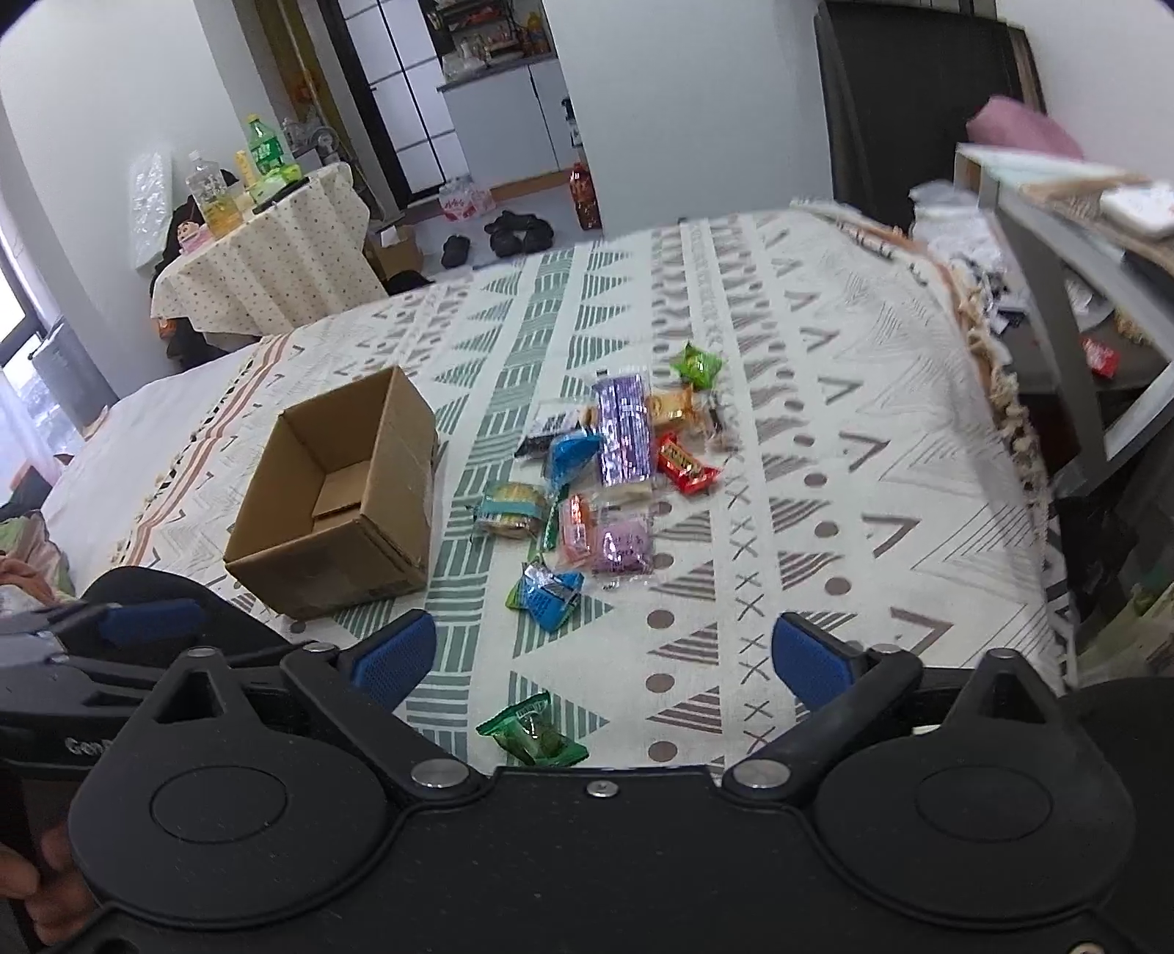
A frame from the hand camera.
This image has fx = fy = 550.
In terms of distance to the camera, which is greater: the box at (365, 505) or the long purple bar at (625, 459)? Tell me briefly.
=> Looks like the long purple bar.
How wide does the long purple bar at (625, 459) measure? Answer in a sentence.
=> It's about 4.1 centimeters across.
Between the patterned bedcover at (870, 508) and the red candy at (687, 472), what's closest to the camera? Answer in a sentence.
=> The patterned bedcover is the nearer one.
